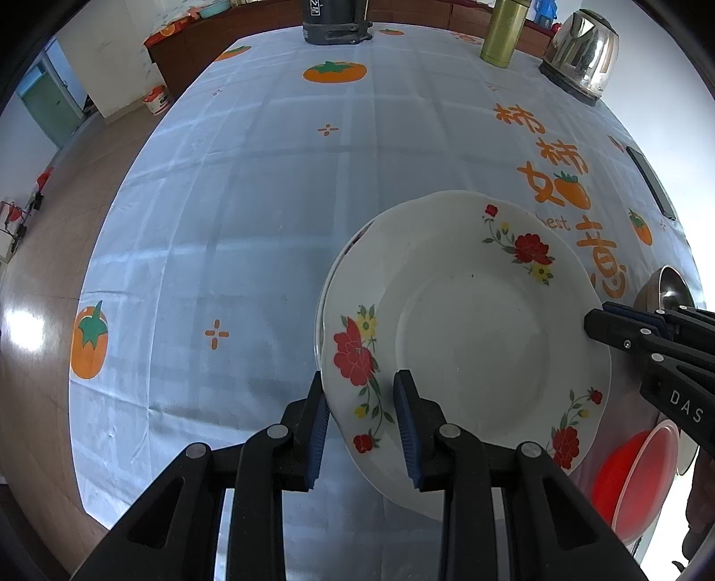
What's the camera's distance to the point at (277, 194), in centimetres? 21.2
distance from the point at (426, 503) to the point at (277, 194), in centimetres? 23.8
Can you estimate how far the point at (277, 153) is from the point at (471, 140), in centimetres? 20.0
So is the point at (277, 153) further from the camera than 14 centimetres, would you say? yes
